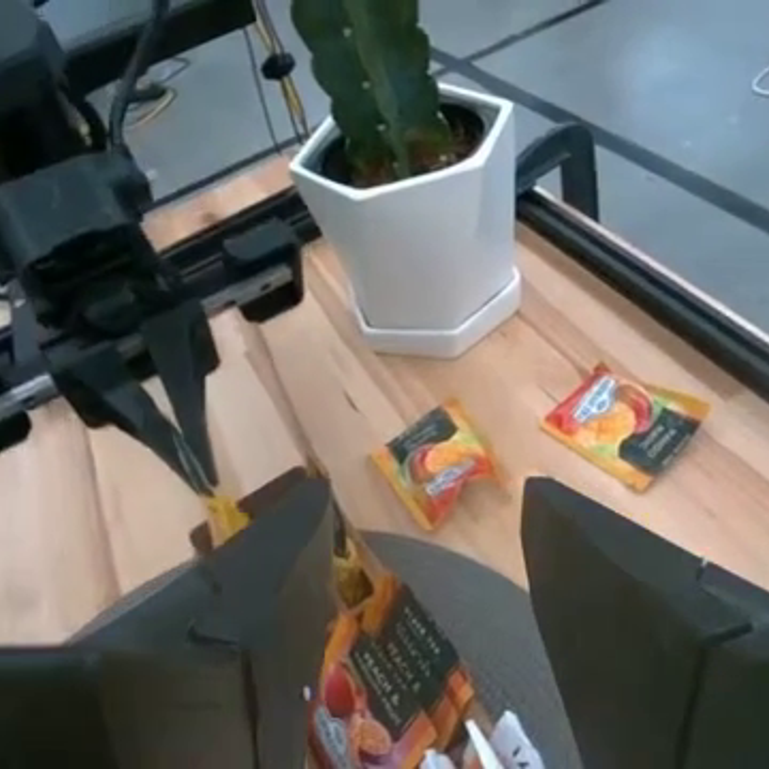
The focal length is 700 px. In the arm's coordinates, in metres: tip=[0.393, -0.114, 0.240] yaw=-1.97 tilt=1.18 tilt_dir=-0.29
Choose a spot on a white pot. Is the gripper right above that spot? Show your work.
White pot: at (415, 231)
Going straight down, the gripper lands: below the image
Offset right in the image ≈ -0.019 m
Offset up in the image ≈ 0.298 m
Image right, in the arm's axes = (cos(yaw), sin(yaw)) = (cos(-1.97), sin(-1.97)) = (-0.389, -0.921)
Image up, in the arm's axes = (-sin(yaw), cos(yaw)) = (0.921, -0.389)
Move = offset right · image right + offset up · image up = -0.019 · (-0.389, -0.921) + 0.298 · (0.921, -0.389) = (0.282, -0.098) m
Goal = tip + move = (0.393, -0.114) + (0.282, -0.098) = (0.675, -0.212) m
Distance to move = √(0.282² + (-0.098)²) = 0.299 m
Lined up (within 0.02 m)? 0.299 ≥ 0.02, so no
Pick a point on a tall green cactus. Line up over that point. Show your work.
Tall green cactus: at (364, 35)
Going straight down, the gripper lands: below the image
Offset right in the image ≈ -0.023 m
Offset up in the image ≈ 0.329 m
Image right, in the arm's axes = (cos(yaw), sin(yaw)) = (cos(-1.97), sin(-1.97)) = (-0.389, -0.921)
Image up, in the arm's axes = (-sin(yaw), cos(yaw)) = (0.921, -0.389)
Move = offset right · image right + offset up · image up = -0.023 · (-0.389, -0.921) + 0.329 · (0.921, -0.389) = (0.312, -0.107) m
Goal = tip + move = (0.393, -0.114) + (0.312, -0.107) = (0.705, -0.221) m
Distance to move = √(0.312² + (-0.107)²) = 0.330 m
Already lined up (within 0.02 m)? 0.330 ≥ 0.02, so no
